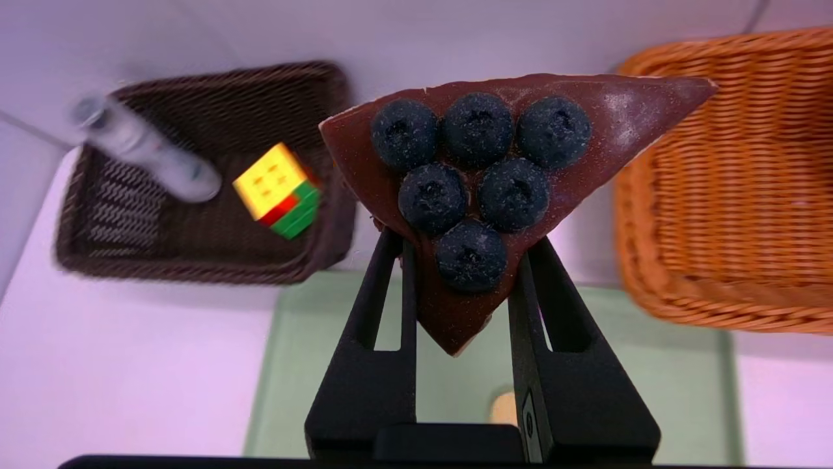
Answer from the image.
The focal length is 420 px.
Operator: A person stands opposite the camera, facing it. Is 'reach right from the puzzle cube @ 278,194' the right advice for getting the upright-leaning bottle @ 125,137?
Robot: Yes.
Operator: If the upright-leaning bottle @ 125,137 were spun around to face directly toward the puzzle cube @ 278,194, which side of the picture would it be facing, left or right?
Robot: Right.
